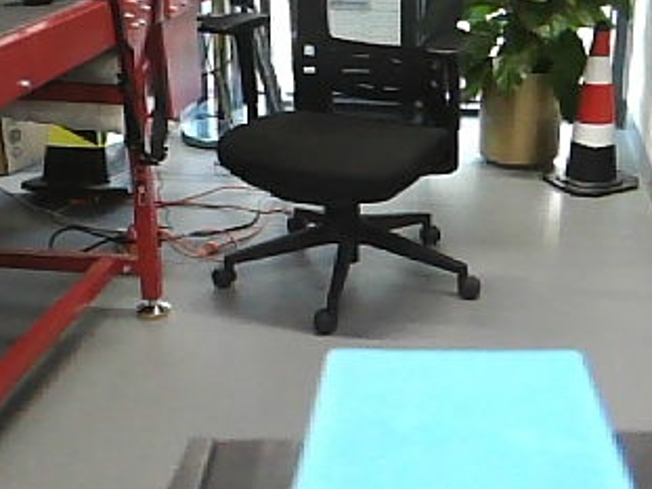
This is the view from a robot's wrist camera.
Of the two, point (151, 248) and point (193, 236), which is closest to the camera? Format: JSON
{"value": "point (151, 248)"}

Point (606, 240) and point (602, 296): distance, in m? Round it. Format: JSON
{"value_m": 0.3}

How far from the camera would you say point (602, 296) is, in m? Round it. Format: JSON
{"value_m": 2.5}

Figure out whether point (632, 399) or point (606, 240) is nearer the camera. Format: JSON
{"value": "point (632, 399)"}

